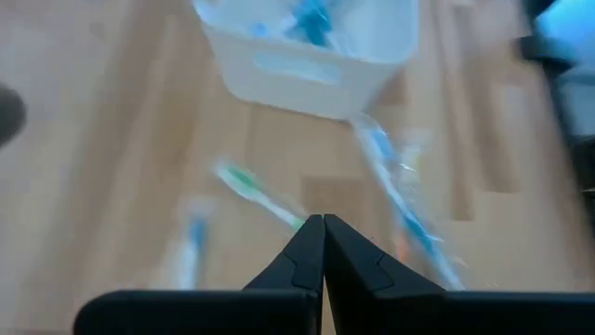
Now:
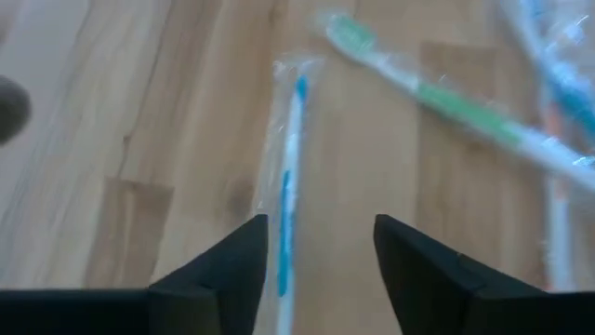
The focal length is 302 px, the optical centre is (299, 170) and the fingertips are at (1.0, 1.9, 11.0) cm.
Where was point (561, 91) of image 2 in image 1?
[409, 220]
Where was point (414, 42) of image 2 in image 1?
[296, 178]
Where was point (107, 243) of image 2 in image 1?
out of view
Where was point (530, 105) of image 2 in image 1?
[386, 232]
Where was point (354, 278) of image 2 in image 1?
out of view
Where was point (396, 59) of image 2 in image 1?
[277, 200]
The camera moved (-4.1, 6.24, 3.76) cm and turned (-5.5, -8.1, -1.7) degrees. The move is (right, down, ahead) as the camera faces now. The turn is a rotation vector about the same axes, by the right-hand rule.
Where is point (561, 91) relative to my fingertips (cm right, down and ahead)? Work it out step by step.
Match in image 1: (409, 220)
Lens distortion: small
Without the rotation = (409, 220) rotated by (5.5, 8.1, 1.7) degrees = (457, 197)
Disparity in y = 197 - 91 = 106 px
Pixels from centre = 197 - 170 = 27 px
Depth = (focal length * move down - pixels from centre * move ahead) / disparity = (302 * 6.24 - 27 * 3.76) / 106 = (1884.48 - 101.52) / 106 = 1782.96 / 106 = 16.8 cm
Right of the camera ≈ 14.8 cm
Down from the camera ≈ -4.4 cm
Offset = (right, down, depth) - fingertips = (14.8, -4.4, 16.8) - (1.0, 1.9, 11.0) = (13.8, -6.3, 5.8) cm
Between the fingers? no
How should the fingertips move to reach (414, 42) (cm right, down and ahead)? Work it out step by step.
Match in image 1: (296, 178)
Lens distortion: small
Without the rotation = (296, 178) rotated by (5.5, 8.1, 1.7) degrees = (339, 149)
Disparity in y = 149 - 42 = 107 px
Pixels from centre = 149 - 170 = -21 px
Depth = (focal length * move down - pixels from centre * move ahead) / disparity = (302 * 6.24 - (-21) * 3.76) / 107 = (1884.48 - (-78.96)) / 107 = 1963.44 / 107 = 18.3 cm
Right of the camera = (x - centre x) * depth / focal length = (414 - 299) * 18.3 / 302 = 7.0 cm
Down from the camera = (y - centre y) * depth / focal length = (42 - 170) * 18.3 / 302 = -7.8 cm
Offset = (right, down, depth) - fingertips = (7.0, -7.8, 18.3) - (1.0, 1.9, 11.0) = (6.0, -9.7, 7.3) cm
Between the fingers? no
